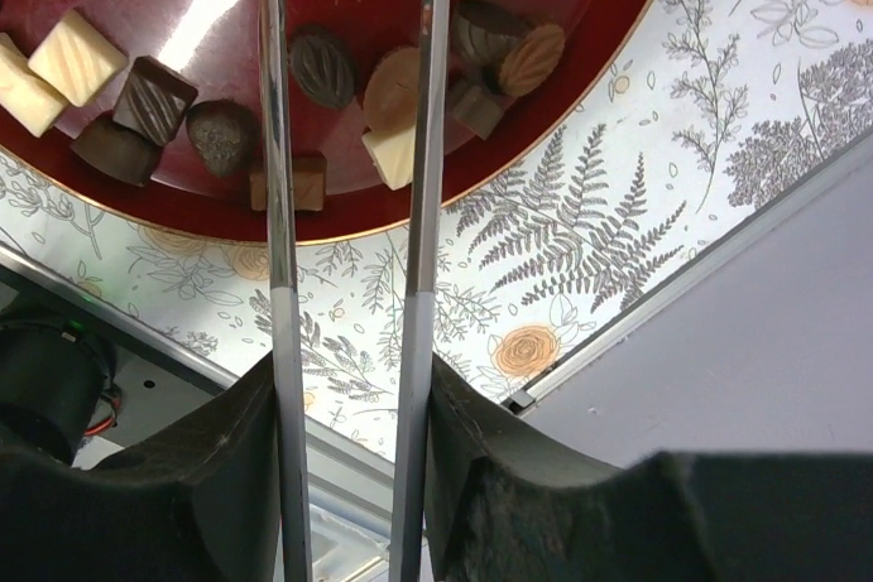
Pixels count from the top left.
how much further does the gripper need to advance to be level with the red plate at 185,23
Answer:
13.6 cm.
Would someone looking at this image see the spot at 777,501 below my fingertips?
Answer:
Yes.
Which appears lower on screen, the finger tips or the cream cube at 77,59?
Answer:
The finger tips.
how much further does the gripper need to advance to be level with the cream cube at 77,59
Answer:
11.3 cm.
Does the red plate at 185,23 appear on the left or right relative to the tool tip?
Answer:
Left.
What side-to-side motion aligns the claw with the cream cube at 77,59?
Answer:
Left by 10.4 cm.
